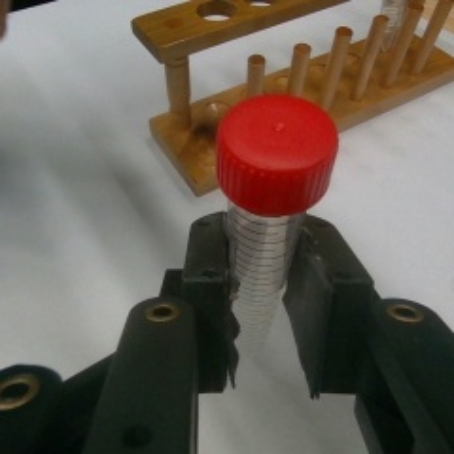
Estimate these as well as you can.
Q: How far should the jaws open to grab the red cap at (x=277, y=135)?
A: ~0.6 in.
